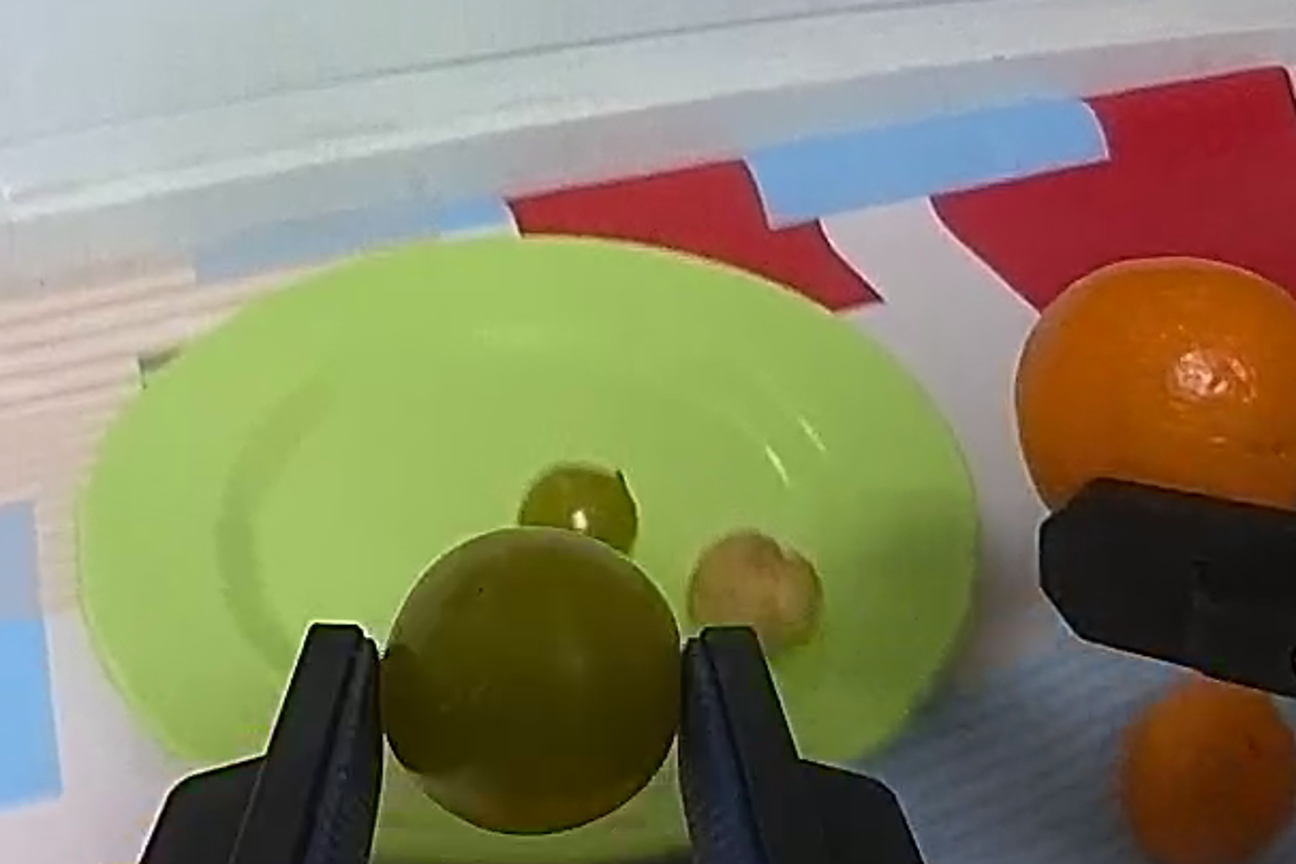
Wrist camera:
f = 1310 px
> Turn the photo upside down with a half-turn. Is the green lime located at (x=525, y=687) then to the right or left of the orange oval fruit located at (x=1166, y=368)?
Right
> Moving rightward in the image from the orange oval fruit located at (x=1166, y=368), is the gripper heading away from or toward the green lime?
Away from
